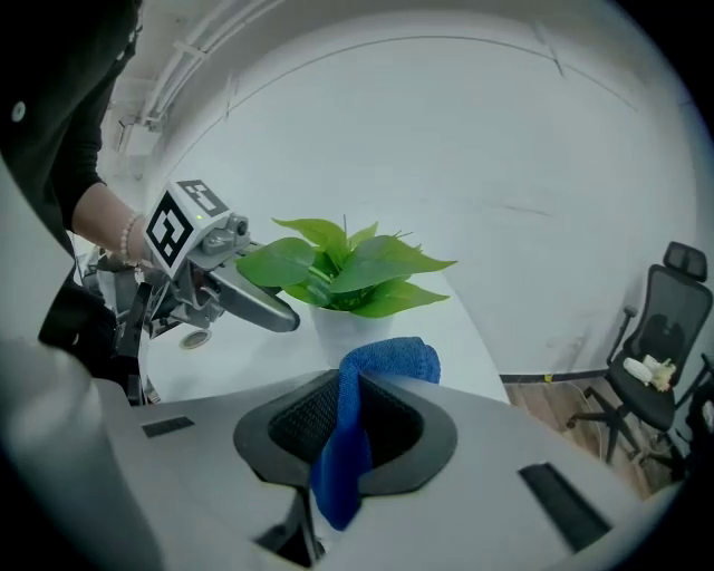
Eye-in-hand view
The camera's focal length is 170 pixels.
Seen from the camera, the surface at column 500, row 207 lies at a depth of 59.1 centimeters.
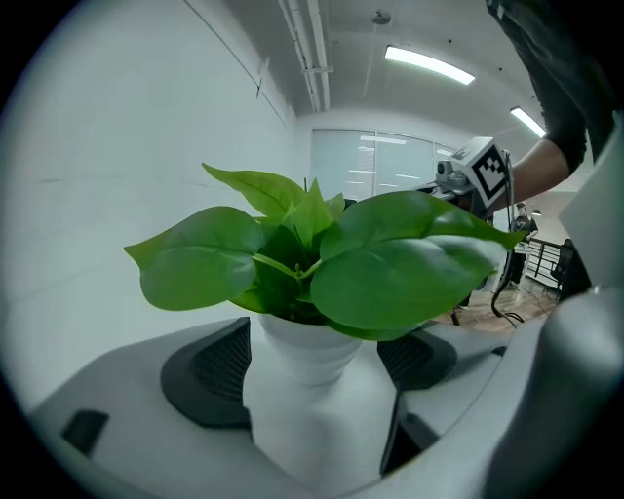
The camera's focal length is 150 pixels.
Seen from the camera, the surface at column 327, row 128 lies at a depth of 194.4 centimeters.
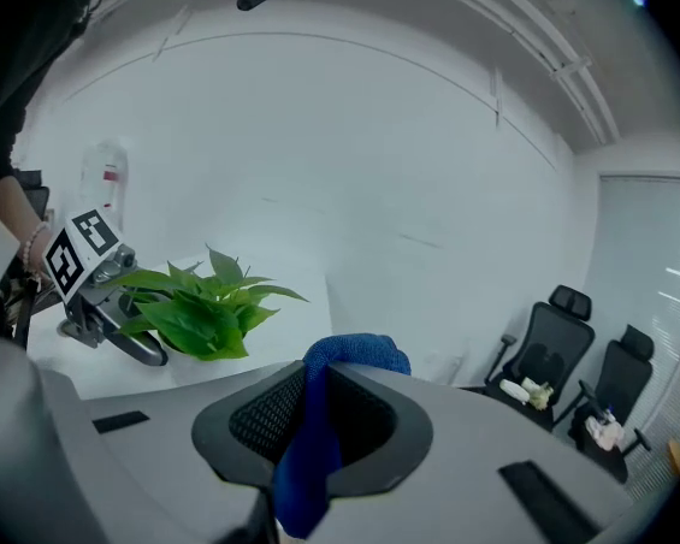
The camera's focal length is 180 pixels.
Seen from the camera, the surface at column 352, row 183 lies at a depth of 82.7 centimeters.
